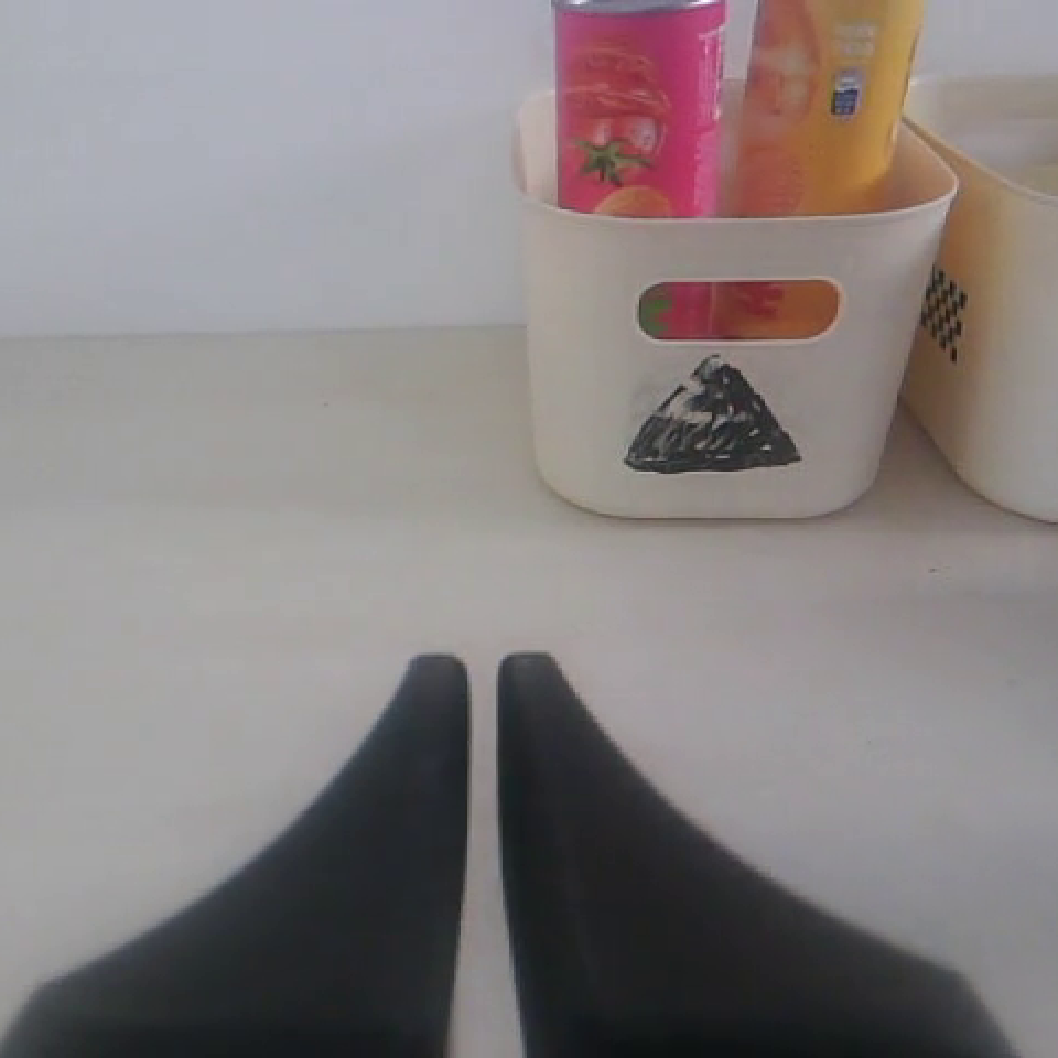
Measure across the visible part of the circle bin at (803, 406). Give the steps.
True size: about 15.9 cm
Opposite edges: (526, 298), (910, 339)
Size in the image = sqrt((910 - 526)^2 + (339 - 298)^2) = 386 px
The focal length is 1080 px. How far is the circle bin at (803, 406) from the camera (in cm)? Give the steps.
Distance = focal length * true size / size in the image = 1080 * 15.9 / 386 = 44.5 cm
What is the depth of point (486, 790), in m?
0.112
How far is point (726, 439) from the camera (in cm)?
45.7
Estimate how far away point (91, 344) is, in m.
0.688
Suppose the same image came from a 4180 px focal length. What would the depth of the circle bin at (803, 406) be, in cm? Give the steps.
Distance = focal length * true size / size in the image = 4180 * 15.9 / 386 = 172.2 cm
